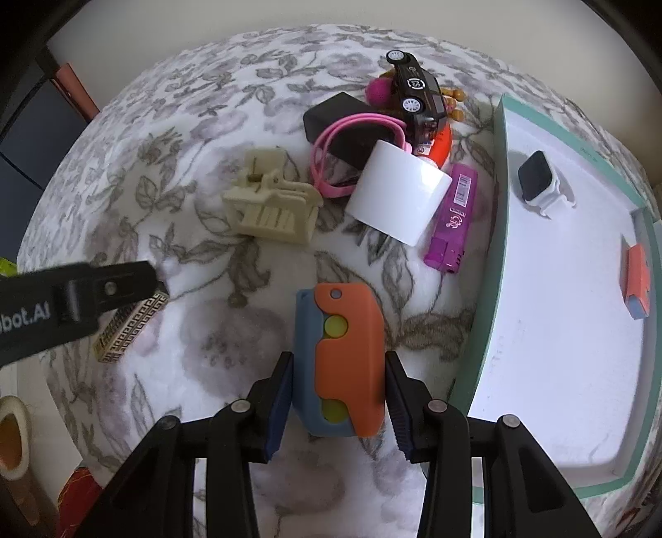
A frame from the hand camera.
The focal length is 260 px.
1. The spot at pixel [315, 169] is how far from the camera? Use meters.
0.135 meters.
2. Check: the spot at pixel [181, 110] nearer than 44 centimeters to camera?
Yes.
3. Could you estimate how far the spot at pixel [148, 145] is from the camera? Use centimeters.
20.2 centimeters.
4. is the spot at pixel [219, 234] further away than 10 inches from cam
No.
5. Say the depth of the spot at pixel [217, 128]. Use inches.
7.5 inches.
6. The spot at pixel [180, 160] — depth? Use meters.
0.183 meters.
